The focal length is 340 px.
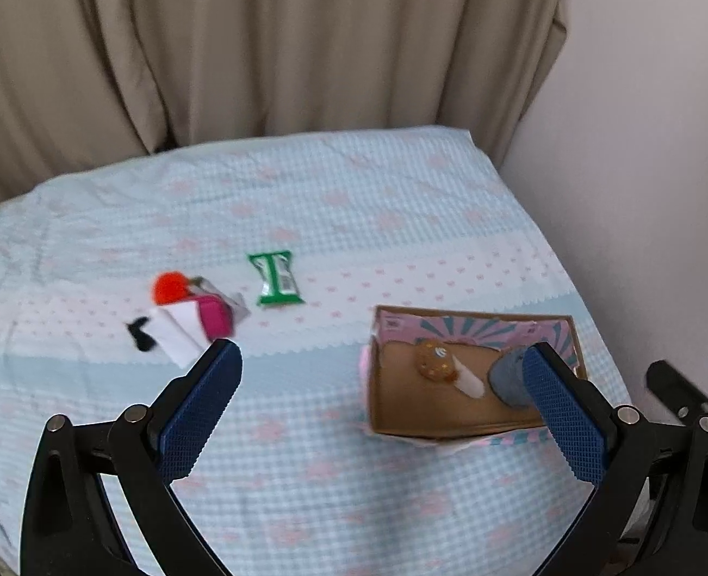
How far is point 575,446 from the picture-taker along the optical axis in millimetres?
70

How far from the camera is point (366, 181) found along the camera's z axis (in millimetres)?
752

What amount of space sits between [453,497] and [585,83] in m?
0.92

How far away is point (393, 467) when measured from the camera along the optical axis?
45.4 cm

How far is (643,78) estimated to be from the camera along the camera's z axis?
1.250 feet

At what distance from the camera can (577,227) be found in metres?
0.71

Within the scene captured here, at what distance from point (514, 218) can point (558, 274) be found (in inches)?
6.90

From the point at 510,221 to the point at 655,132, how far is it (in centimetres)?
41.7

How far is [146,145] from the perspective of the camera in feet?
2.34

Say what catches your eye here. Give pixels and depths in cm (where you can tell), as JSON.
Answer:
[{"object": "light blue checked cover", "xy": [328, 485], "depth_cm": 43.3}, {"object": "brown plush toy", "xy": [434, 361], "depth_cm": 50.4}, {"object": "green packet", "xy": [277, 277], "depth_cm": 59.9}, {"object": "rolled grey sock", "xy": [508, 378], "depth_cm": 46.8}, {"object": "orange pom-pom", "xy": [169, 288], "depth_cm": 54.2}, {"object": "open cardboard box", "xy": [377, 404]}]

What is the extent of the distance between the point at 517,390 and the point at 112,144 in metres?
1.08

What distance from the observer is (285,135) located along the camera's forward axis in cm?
87.2

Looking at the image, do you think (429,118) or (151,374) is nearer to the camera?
(151,374)

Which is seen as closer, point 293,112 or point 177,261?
point 177,261

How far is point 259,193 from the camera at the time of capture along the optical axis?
2.356 feet

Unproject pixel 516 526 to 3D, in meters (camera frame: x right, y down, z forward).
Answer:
(0.245, 0.395, 0.388)

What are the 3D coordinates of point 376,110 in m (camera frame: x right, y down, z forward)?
(0.055, -0.488, 0.832)

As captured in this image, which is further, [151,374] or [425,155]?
[425,155]
